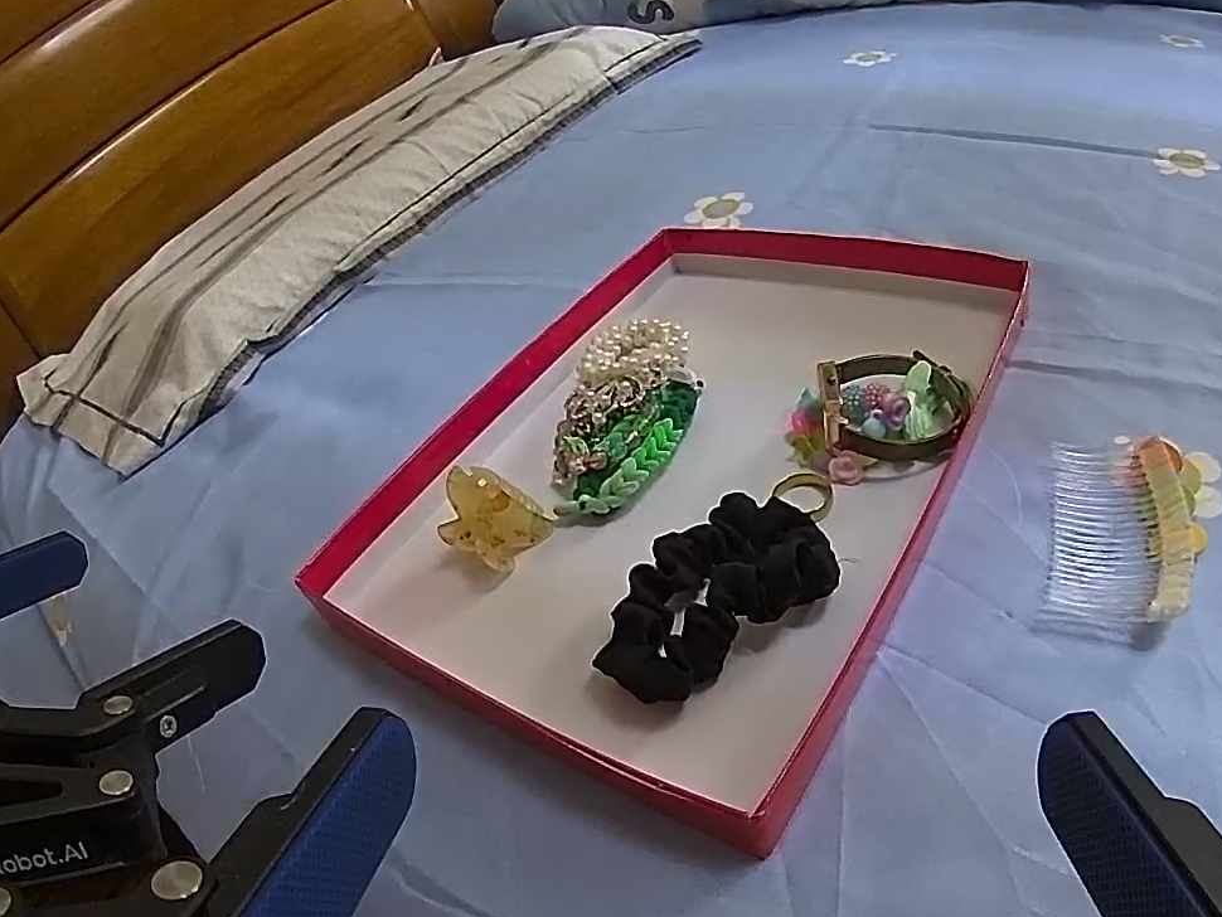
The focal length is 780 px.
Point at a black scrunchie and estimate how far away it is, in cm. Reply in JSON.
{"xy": [721, 595], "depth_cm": 24.0}
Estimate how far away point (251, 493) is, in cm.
38.2
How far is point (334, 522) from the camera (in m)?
0.34
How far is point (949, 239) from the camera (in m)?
0.41
